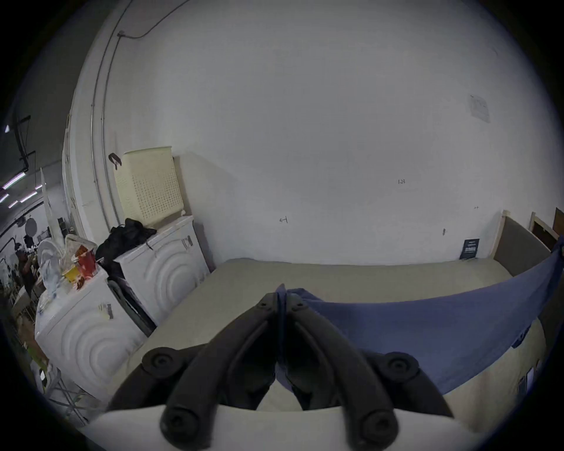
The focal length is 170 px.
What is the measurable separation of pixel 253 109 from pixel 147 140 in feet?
3.442

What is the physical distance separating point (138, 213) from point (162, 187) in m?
0.238

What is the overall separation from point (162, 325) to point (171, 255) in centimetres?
39.9

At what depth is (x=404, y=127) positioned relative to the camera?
1.866 feet

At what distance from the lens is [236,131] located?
0.818 metres

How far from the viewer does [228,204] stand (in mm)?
1013

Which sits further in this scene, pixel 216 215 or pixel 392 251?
pixel 216 215

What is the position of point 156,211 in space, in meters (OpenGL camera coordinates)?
(-0.741, 0.086, -0.796)

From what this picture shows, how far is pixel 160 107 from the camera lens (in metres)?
0.856

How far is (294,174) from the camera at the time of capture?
0.828m

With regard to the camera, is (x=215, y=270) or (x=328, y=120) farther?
(x=215, y=270)

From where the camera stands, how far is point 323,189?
81.3cm

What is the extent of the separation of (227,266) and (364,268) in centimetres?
83.5

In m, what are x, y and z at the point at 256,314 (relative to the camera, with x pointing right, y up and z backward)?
(-0.014, -0.048, -0.083)

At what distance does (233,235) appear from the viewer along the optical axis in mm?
1093

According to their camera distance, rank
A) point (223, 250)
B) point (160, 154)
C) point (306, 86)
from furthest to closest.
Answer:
1. point (223, 250)
2. point (160, 154)
3. point (306, 86)

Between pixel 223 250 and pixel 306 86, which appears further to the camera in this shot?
pixel 223 250

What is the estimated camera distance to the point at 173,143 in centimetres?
95.4

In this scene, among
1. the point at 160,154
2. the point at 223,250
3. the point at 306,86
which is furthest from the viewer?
the point at 223,250

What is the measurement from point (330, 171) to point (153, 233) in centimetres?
99.0

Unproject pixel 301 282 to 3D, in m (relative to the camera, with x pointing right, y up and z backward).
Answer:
(0.099, -0.288, -0.826)

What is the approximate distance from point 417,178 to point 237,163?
97.7cm

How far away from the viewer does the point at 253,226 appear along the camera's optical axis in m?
1.018
